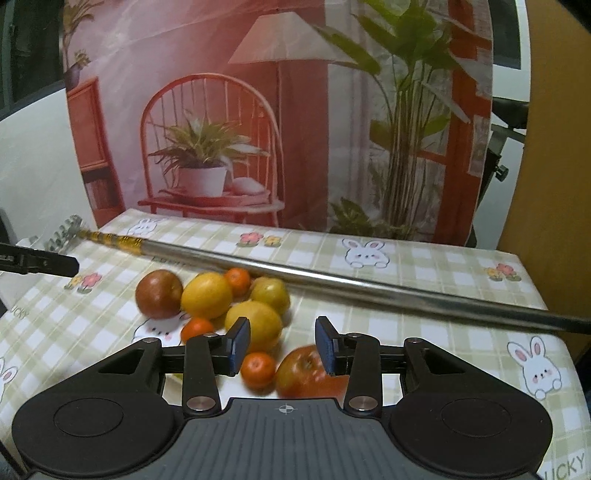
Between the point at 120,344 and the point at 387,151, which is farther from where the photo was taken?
the point at 387,151

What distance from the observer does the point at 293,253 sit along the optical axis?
0.451 meters

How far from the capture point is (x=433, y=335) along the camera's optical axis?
28.8 centimetres

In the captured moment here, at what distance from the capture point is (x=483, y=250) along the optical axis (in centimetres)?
43.2

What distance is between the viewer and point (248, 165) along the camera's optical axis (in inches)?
26.19

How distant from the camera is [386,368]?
0.087 metres

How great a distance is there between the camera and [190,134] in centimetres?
64.1

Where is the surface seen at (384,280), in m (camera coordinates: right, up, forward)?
(0.145, -0.030, 0.382)

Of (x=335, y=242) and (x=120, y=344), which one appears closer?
(x=120, y=344)

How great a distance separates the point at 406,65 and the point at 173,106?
570 millimetres

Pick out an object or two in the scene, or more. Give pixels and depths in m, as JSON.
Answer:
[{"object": "metal pole", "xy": [332, 277], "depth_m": 0.350}, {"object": "fruits", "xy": [221, 306], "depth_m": 0.318}]

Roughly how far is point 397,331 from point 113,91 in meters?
0.903

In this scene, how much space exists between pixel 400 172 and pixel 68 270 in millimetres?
642

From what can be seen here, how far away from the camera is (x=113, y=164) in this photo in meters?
0.730

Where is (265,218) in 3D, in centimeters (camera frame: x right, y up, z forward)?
(-4.9, 10.8, 74.2)

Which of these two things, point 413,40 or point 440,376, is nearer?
point 440,376

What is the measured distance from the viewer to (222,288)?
0.320 metres

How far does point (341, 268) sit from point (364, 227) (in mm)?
314
